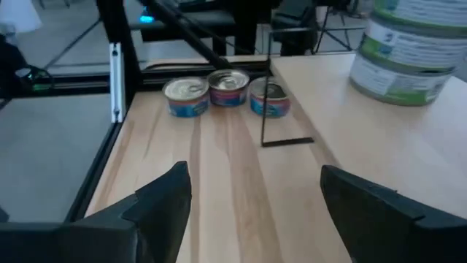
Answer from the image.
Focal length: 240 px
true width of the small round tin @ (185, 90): 3 inches
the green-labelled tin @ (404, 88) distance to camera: 8 inches
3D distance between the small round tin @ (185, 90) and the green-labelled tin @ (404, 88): 14 inches
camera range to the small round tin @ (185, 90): 18 inches
